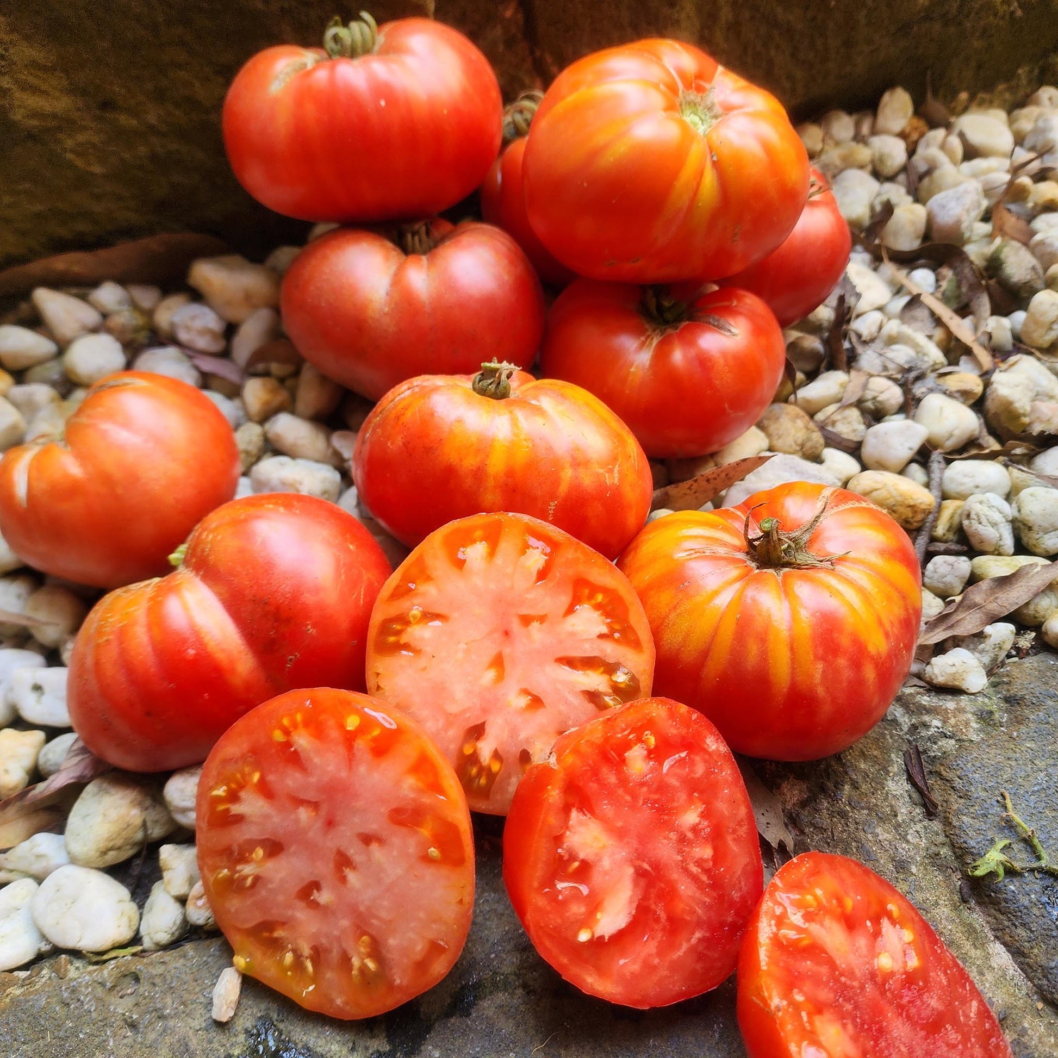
What's the white pebble at column 85, row 910's width? No need to be exact.
About 33 millimeters.
The small stone at column 778, row 477 and the white pebble at column 85, row 910: which of them is farther from the lens?
The small stone.
Could a parallel gripper set to 100 millimeters close around the tomato slice at column 336, row 853?
Yes.
How long do you think the whole red tomato at column 226, row 629 is? No need to be exact.
About 110 millimeters.
